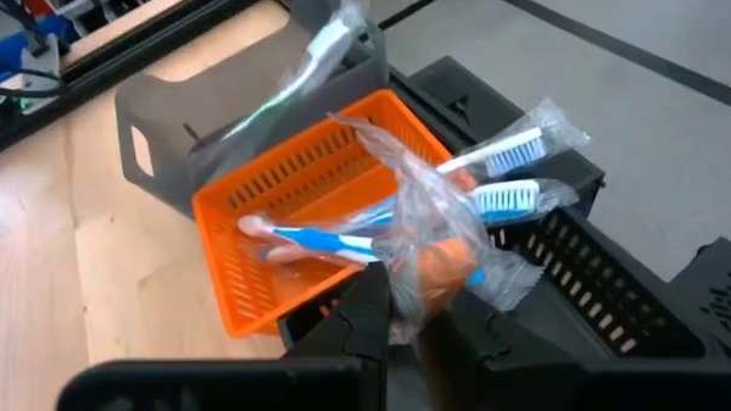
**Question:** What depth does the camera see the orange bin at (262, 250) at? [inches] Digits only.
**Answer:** 10.4

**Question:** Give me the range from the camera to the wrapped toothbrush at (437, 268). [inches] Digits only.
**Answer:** 3.2

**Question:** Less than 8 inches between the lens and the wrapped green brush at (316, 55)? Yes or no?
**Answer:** No.

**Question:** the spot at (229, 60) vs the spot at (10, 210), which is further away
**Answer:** spot at (10, 210)

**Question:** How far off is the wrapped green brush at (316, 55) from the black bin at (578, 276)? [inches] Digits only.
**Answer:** 8.4

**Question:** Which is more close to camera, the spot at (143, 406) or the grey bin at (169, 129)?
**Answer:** spot at (143, 406)

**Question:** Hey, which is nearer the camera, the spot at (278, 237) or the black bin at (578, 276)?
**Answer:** black bin at (578, 276)

